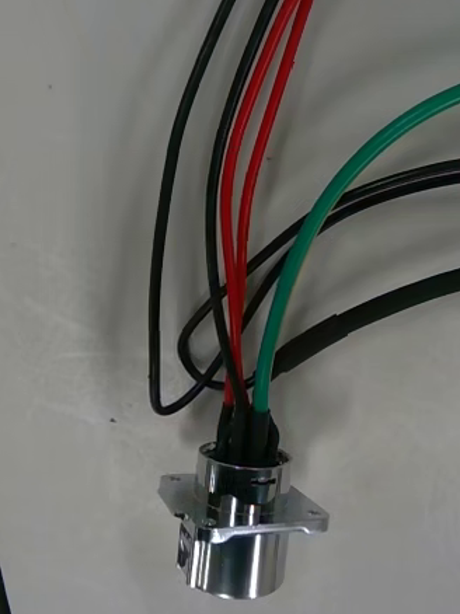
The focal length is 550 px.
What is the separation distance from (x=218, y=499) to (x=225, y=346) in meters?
0.03

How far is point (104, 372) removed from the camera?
13.4cm

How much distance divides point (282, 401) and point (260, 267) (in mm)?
34

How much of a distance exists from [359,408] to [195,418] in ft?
0.13

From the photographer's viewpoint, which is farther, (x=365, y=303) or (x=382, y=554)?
(x=382, y=554)

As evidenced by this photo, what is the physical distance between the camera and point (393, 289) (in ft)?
0.39

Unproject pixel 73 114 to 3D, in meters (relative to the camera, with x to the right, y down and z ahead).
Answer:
(-0.031, -0.038, 0.112)

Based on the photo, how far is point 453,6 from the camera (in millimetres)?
101

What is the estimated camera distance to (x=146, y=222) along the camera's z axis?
12.0cm

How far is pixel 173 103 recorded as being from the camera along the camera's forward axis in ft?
0.36

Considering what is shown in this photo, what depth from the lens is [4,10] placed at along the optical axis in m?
0.10

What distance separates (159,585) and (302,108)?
136 millimetres

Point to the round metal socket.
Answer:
(246, 534)

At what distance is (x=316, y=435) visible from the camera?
135 millimetres

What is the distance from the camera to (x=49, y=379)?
0.14 meters

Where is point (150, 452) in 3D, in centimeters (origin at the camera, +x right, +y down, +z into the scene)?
(-2.0, 3.8, 14.2)

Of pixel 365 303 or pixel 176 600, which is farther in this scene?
pixel 176 600
